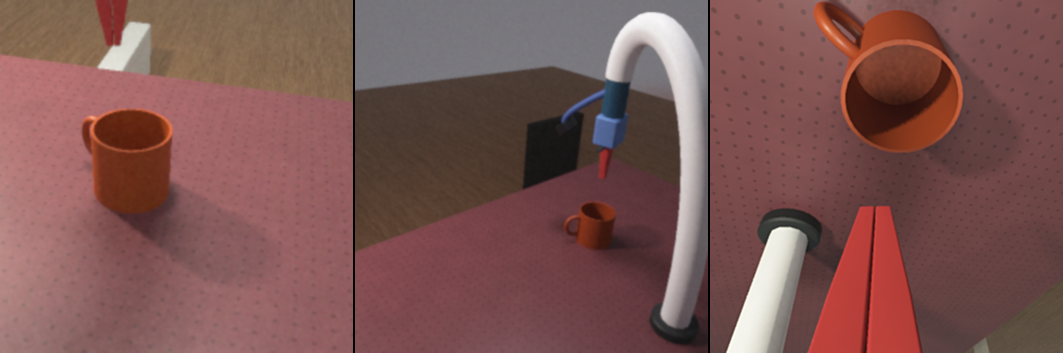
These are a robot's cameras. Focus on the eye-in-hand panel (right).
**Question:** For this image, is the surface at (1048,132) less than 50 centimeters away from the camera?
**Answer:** Yep

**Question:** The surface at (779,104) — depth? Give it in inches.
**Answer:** 11.5

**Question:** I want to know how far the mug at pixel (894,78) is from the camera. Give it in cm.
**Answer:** 26.9

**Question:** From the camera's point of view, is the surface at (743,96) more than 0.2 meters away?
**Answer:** Yep

